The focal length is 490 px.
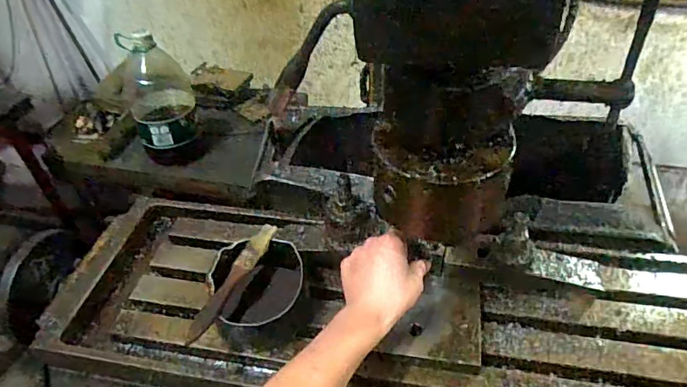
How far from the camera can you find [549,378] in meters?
0.474

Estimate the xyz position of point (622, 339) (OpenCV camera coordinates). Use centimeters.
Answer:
(28.9, 15.2, 50.9)

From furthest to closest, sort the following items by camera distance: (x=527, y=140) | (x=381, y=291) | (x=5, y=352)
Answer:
1. (x=5, y=352)
2. (x=527, y=140)
3. (x=381, y=291)

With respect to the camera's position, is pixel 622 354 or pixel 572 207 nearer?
pixel 622 354

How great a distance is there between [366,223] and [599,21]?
128.2 centimetres

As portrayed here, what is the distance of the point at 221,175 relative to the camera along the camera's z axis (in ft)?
5.196

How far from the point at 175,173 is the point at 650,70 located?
149.1 centimetres

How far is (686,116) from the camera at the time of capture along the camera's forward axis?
5.165ft

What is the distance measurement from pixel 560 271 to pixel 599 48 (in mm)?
1244

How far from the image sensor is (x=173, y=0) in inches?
70.66

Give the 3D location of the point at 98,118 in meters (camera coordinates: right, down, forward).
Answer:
(-0.782, -0.240, 1.564)

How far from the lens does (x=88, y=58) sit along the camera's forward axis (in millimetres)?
2017

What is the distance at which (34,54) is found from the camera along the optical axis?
1930 mm

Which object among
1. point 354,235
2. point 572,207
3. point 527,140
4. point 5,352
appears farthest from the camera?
point 5,352

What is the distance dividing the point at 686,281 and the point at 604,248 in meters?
0.089

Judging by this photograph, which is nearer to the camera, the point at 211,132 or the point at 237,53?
the point at 211,132

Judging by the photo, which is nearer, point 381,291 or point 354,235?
point 381,291

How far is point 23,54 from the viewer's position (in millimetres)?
1921

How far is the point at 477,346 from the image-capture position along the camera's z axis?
0.483 m

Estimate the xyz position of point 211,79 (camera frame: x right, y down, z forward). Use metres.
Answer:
(-0.456, -0.395, 1.697)

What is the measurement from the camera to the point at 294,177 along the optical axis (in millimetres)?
684

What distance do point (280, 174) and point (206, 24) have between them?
1.297 metres

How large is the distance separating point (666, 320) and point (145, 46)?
1263mm
